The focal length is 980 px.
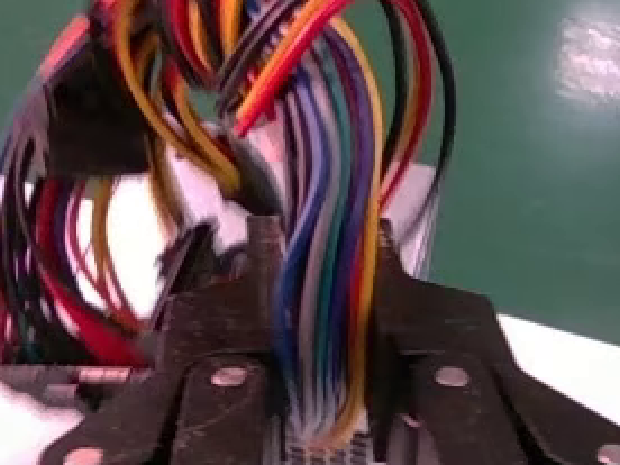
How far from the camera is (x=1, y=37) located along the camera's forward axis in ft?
4.37

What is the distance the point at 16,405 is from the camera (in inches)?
14.88

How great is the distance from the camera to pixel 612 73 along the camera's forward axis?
1.33 meters

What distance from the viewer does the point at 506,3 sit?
4.549ft

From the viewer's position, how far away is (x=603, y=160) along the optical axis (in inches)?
49.53

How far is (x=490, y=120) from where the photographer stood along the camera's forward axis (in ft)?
4.21
